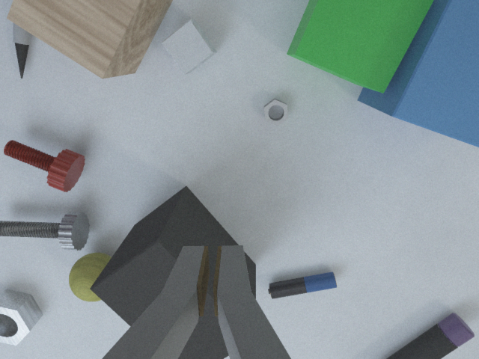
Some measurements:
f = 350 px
Question: Along the line the hand is pointing, how far ahead of the fingertips does the block located at (358, 37) lie?
Answer: 2.5 inches

Question: if the hand moves 0.9 inches straight ahead, does it still fall short of the box located at (156, 261)
Reply YES or NO.
Answer: YES

Question: How much should the claw move across and up or down to aim at the ball located at (87, 275)?
Answer: left: 3.4 inches and down: 2.6 inches

Question: To grab the block located at (358, 37), do I steer left or right?
Answer: right

